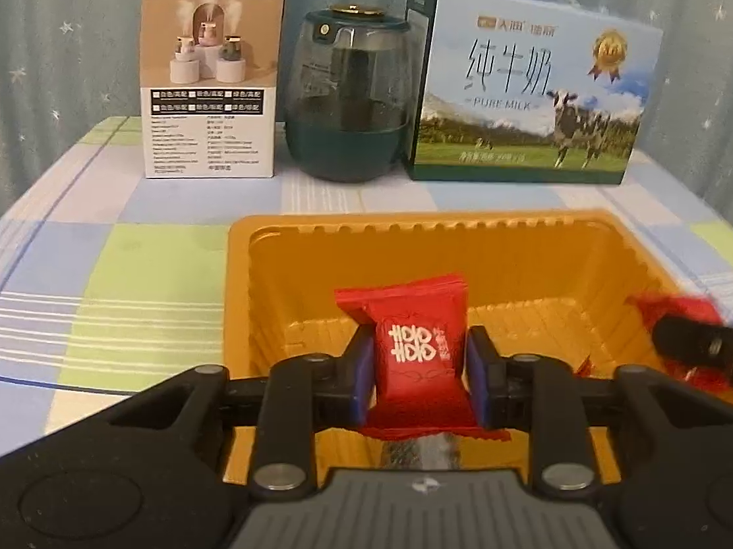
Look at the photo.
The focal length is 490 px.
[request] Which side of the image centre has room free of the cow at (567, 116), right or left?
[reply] left
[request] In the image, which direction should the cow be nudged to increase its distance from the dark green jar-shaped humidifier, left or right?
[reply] right
